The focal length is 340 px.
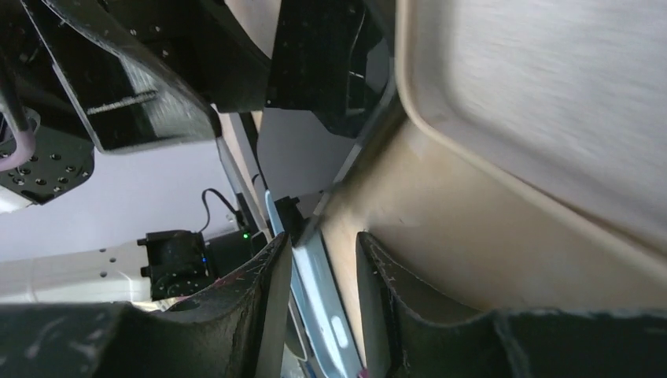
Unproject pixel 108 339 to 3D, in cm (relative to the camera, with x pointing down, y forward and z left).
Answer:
(1.4, 3.2, 2.1)

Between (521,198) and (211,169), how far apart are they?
0.750 meters

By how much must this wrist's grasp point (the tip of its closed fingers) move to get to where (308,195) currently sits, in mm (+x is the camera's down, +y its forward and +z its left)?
(-18, 19, 8)

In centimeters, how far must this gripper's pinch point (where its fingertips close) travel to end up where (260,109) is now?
8.6

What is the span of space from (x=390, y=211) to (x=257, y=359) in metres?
0.069

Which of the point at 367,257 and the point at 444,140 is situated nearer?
the point at 444,140

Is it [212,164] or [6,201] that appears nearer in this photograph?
[6,201]

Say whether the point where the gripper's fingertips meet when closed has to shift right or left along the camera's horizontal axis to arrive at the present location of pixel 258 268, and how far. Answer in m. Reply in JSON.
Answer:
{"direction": "left", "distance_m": 0.018}

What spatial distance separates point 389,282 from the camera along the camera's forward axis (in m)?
0.090

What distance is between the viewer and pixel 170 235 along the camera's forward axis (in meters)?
0.446

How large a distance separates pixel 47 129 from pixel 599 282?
1.011ft

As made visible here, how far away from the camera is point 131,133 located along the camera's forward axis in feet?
0.567

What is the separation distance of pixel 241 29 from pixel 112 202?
25.80 inches

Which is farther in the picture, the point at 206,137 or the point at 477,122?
the point at 206,137

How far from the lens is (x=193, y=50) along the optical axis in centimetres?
20.3

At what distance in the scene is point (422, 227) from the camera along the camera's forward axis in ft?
0.355

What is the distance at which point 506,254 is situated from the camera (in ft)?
0.260

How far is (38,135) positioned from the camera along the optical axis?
0.234m

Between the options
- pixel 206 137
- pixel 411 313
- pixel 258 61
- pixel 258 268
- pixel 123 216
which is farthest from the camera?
pixel 123 216

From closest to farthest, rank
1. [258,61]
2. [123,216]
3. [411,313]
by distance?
1. [411,313]
2. [258,61]
3. [123,216]

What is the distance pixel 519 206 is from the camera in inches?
2.83

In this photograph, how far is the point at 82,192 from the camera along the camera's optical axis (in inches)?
25.69

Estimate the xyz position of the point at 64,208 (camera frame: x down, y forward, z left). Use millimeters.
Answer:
(33, 654, 523)

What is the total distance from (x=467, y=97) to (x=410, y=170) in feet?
0.109

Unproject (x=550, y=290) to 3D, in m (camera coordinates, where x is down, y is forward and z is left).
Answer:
(0.021, 0.071, -0.045)

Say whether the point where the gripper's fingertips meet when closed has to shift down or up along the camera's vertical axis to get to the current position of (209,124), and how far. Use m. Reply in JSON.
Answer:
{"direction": "up", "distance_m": 0.048}

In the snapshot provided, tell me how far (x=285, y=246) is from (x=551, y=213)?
0.086 meters
